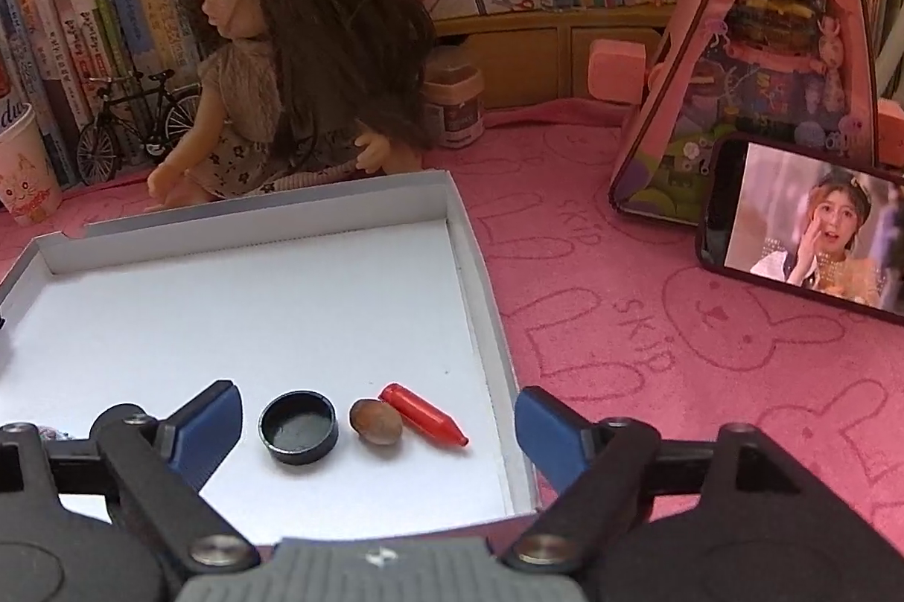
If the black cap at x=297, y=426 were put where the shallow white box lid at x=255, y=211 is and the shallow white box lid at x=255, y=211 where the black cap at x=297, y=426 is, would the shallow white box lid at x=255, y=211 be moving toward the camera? Yes.
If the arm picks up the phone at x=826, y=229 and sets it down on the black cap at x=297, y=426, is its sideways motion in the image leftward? Yes.
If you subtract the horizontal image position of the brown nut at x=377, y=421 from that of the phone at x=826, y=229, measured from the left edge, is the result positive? Yes.
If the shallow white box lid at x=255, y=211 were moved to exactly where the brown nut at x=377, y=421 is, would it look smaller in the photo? No.
